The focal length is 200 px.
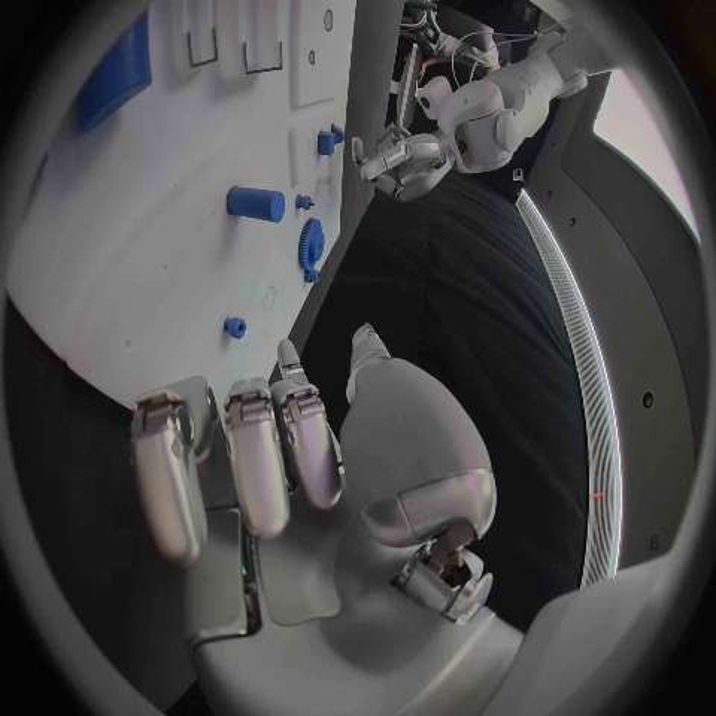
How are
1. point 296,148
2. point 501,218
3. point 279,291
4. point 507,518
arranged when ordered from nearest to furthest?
point 296,148 < point 279,291 < point 507,518 < point 501,218

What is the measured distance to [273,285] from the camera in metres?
0.207

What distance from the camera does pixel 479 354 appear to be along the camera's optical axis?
88.0 centimetres

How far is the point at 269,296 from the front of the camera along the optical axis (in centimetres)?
20.4

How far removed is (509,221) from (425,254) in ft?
5.176

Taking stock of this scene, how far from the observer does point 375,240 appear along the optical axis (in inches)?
44.33

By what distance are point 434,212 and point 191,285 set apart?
1.765 m

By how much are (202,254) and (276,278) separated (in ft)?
0.382

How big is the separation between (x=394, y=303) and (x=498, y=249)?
1220 mm

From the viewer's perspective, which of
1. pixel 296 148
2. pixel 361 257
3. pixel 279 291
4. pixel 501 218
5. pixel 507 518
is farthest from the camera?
pixel 501 218

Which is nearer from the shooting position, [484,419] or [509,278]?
[484,419]

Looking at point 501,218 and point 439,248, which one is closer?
point 439,248

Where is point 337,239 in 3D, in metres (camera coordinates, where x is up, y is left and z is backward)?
(0.213, 0.033, -0.421)

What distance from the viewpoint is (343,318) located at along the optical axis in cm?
85.6

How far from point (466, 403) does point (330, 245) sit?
736mm

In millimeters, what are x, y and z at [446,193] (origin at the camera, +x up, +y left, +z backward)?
(1326, -947, -1634)

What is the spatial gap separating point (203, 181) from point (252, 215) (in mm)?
35

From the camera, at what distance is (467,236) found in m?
1.327

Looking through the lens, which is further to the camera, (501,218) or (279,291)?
(501,218)

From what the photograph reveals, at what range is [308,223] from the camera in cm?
24.1

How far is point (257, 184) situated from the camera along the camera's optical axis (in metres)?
0.126

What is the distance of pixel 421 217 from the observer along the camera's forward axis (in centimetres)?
132.5

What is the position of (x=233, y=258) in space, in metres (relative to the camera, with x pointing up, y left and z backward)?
(0.059, 0.089, -0.127)
